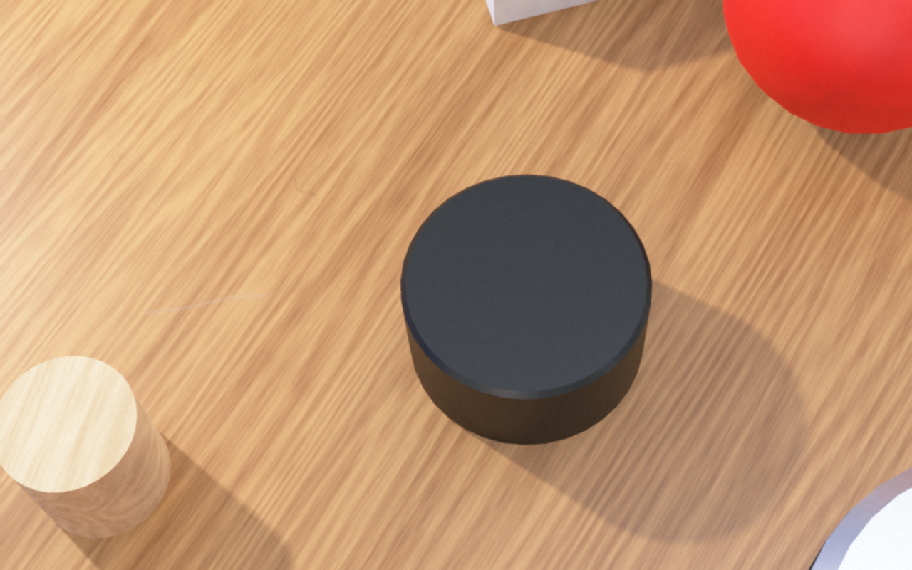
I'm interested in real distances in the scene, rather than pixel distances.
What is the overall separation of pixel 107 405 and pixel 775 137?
6.49 inches

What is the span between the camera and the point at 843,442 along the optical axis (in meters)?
0.31

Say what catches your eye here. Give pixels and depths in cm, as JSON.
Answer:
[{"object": "cylinder", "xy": [526, 308], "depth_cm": 29.5}]

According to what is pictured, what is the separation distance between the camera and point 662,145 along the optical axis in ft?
1.13

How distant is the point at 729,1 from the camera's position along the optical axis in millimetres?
321

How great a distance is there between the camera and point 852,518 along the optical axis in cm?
26.8

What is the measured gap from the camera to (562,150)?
0.34 metres

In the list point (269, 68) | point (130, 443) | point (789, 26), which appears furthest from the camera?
point (269, 68)

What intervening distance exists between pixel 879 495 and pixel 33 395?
0.16 m

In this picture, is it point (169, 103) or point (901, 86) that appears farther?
point (169, 103)

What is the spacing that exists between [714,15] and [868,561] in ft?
0.50

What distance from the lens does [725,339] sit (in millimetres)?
321

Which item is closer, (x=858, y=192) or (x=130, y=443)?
(x=130, y=443)

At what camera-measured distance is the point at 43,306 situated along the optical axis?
0.33 metres

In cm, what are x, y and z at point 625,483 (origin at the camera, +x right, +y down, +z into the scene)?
(3.6, 4.2, 30.7)

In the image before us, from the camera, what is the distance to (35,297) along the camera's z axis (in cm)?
33.4

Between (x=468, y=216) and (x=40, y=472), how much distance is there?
0.10 m

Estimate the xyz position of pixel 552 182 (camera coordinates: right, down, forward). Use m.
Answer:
(0.020, -0.022, 0.308)
